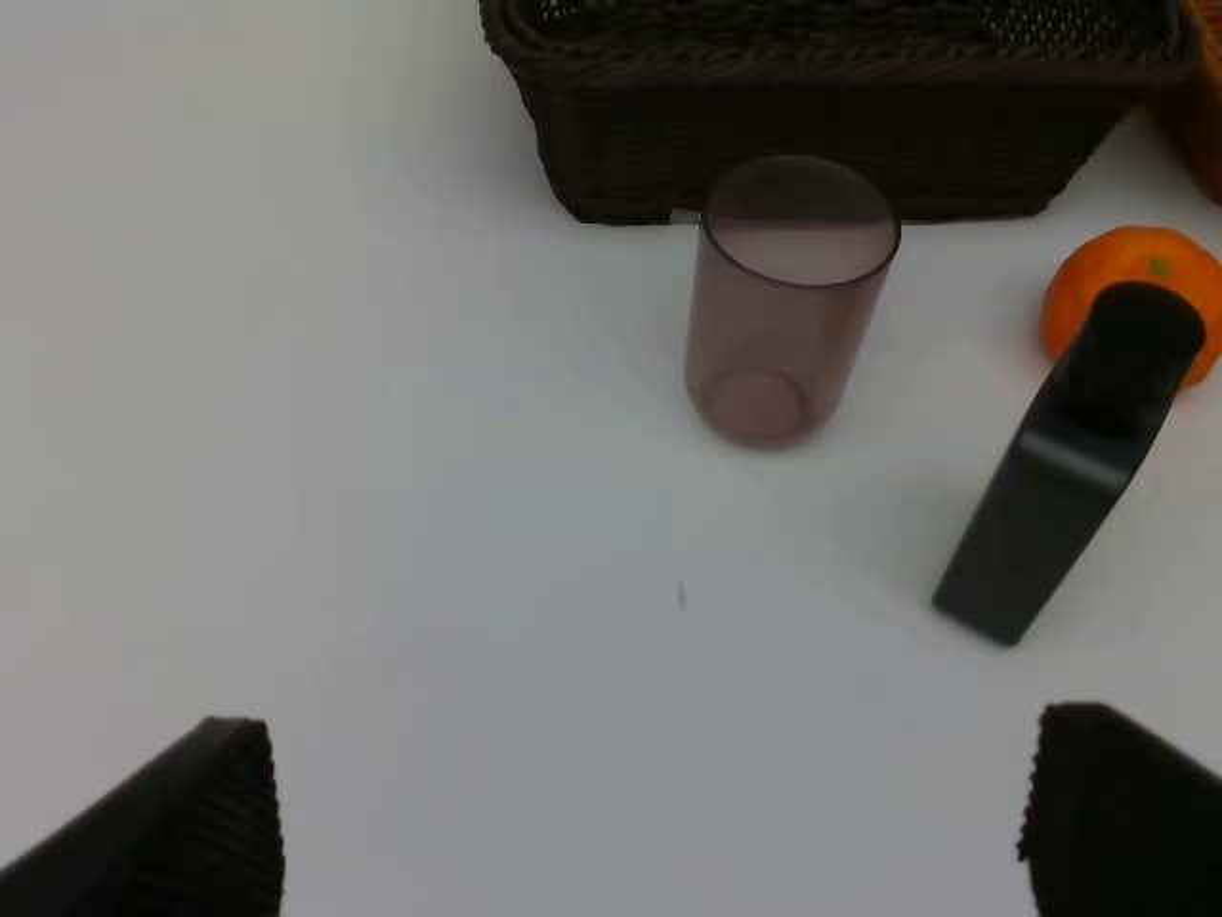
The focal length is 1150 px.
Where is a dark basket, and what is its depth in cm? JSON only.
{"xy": [969, 104], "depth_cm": 46.2}
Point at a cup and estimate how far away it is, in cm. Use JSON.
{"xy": [799, 237], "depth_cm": 40.7}
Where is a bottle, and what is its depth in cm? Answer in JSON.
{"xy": [1089, 430], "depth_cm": 33.8}
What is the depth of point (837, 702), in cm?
39.8
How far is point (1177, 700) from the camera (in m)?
0.406
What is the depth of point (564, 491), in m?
0.443
